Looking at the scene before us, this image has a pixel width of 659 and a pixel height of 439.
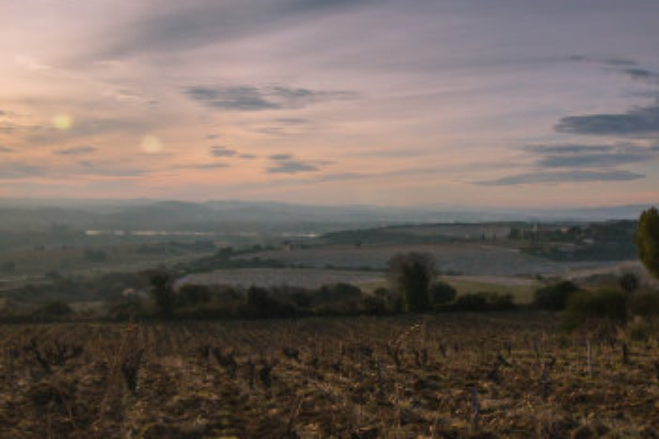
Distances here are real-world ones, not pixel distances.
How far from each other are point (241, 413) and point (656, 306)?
25026 mm

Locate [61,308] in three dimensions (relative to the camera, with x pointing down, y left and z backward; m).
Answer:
(9.29, 27.62, -64.72)

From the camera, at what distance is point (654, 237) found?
25.6 metres

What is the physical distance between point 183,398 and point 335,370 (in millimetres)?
5204

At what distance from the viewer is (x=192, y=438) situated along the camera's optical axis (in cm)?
1159

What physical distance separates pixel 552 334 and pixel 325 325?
2032 centimetres

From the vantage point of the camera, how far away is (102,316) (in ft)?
205

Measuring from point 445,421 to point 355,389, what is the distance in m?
4.56

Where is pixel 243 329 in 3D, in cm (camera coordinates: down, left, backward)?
(859, 632, -4544)

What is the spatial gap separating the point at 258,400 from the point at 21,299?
83703 mm

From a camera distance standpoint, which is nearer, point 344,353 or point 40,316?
point 344,353

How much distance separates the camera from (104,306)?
72.1m

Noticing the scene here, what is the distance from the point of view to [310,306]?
5950 centimetres

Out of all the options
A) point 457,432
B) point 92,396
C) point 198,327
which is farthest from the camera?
point 198,327

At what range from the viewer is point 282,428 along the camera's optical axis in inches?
461

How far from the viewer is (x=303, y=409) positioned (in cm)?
1339

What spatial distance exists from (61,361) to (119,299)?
59.0 metres

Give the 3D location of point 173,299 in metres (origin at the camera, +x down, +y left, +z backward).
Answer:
(7.89, 14.93, -58.97)

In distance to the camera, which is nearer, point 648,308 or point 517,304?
point 648,308

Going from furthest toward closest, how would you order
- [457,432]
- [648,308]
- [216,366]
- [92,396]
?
[648,308], [216,366], [92,396], [457,432]

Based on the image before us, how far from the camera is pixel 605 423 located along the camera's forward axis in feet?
31.8

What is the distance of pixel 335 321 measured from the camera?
48.9 metres

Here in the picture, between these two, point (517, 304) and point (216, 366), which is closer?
point (216, 366)
